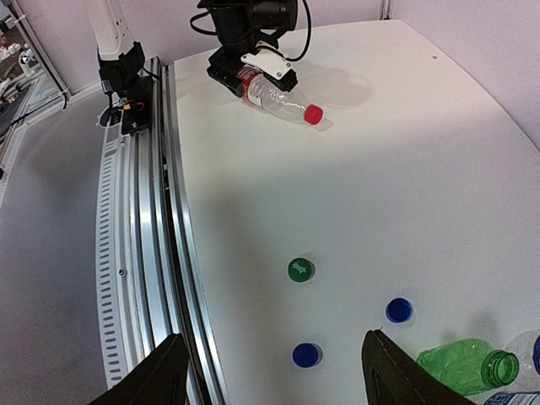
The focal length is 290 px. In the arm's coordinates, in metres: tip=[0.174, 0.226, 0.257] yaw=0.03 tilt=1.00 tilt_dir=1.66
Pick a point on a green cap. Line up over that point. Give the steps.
Green cap: at (300, 267)
Where the gripper would land: (295, 358)
Gap right in the image ~ 0.010 m
Gap up in the image ~ 0.111 m
Image right, in the arm's axes = (cos(yaw), sin(yaw)) = (cos(0.03), sin(0.03)) = (1.000, 0.030)
Image up, in the arm's axes = (-sin(yaw), cos(yaw)) = (-0.030, 1.000)
Move = gap right * image right + gap up * image up = 0.010 * (1.000, 0.030) + 0.111 * (-0.030, 1.000) = (0.007, 0.111) m
Target = tip + move = (0.174, 0.226) + (0.007, 0.111) = (0.181, 0.337) m
Length of the move = sqrt(0.007**2 + 0.111**2) = 0.111 m
Lined up already (within 0.02 m)? 0.111 >= 0.02, so no
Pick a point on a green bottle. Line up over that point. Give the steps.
Green bottle: at (467, 364)
Where the gripper would land: (295, 358)
Gap right in the image ~ 0.151 m
Gap up in the image ~ -0.031 m
Image right, in the arm's axes = (cos(yaw), sin(yaw)) = (cos(0.03), sin(0.03)) = (1.000, 0.030)
Image up, in the arm's axes = (-sin(yaw), cos(yaw)) = (-0.030, 1.000)
Move = gap right * image right + gap up * image up = 0.151 * (1.000, 0.030) + (-0.031) * (-0.030, 1.000) = (0.152, -0.026) m
Target = tip + move = (0.174, 0.226) + (0.152, -0.026) = (0.326, 0.200) m
Length of the move = sqrt(0.152**2 + (-0.026)**2) = 0.154 m
Lined up already (within 0.02 m)? 0.154 >= 0.02, so no
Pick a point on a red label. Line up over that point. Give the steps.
Red label: at (248, 73)
Where the gripper would land: (295, 358)
Gap right in the image ~ -0.050 m
Gap up in the image ~ 0.407 m
Image right, in the arm's axes = (cos(yaw), sin(yaw)) = (cos(0.03), sin(0.03)) = (1.000, 0.030)
Image up, in the arm's axes = (-sin(yaw), cos(yaw)) = (-0.030, 1.000)
Move = gap right * image right + gap up * image up = -0.050 * (1.000, 0.030) + 0.407 * (-0.030, 1.000) = (-0.062, 0.405) m
Target = tip + move = (0.174, 0.226) + (-0.062, 0.405) = (0.112, 0.631) m
Length of the move = sqrt((-0.062)**2 + 0.405**2) = 0.410 m
Lined up already (within 0.02 m)? 0.410 >= 0.02, so no
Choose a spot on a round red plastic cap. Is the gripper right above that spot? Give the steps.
Round red plastic cap: at (314, 114)
Where the gripper would land: (295, 358)
Gap right in the image ~ 0.052 m
Gap up in the image ~ 0.368 m
Image right, in the arm's axes = (cos(yaw), sin(yaw)) = (cos(0.03), sin(0.03)) = (1.000, 0.030)
Image up, in the arm's axes = (-sin(yaw), cos(yaw)) = (-0.030, 1.000)
Move = gap right * image right + gap up * image up = 0.052 * (1.000, 0.030) + 0.368 * (-0.030, 1.000) = (0.041, 0.370) m
Target = tip + move = (0.174, 0.226) + (0.041, 0.370) = (0.215, 0.596) m
Length of the move = sqrt(0.041**2 + 0.370**2) = 0.372 m
Lined up (within 0.02 m)? 0.372 >= 0.02, so no
